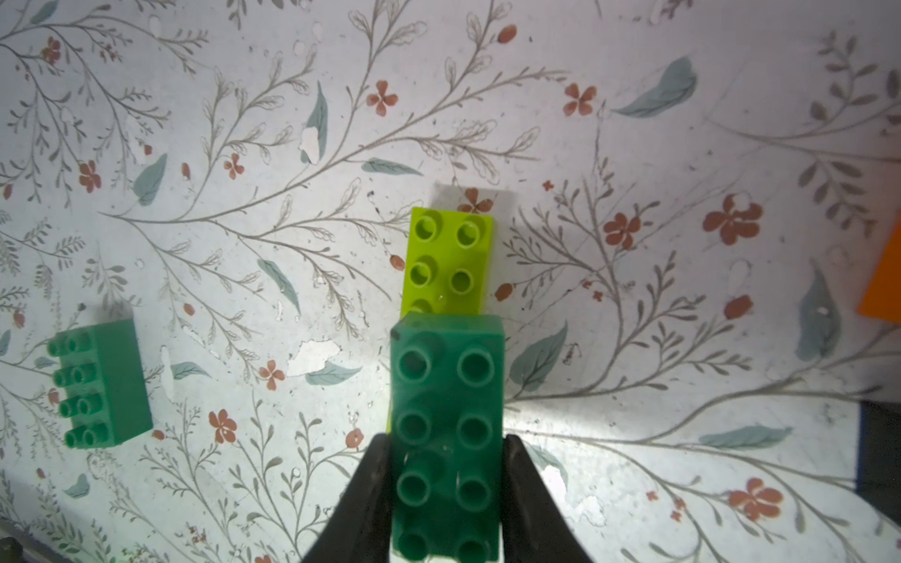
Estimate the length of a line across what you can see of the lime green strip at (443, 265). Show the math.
Physical size ≈ 3.2 cm
Edge pixels: (406, 261), (488, 270)
Size in the image = √((488 - 406)² + (270 - 261)²) = 82 px
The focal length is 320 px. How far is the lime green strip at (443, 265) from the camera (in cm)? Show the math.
Depth = focal length · physical size / size in the image = 320 · 3.2 / 82 = 12.5 cm
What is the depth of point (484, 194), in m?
0.134
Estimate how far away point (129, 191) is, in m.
0.185
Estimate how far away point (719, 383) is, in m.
0.117
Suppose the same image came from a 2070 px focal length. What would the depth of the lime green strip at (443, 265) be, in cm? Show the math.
Depth = focal length · physical size / size in the image = 2070 · 3.2 / 82 = 80.8 cm
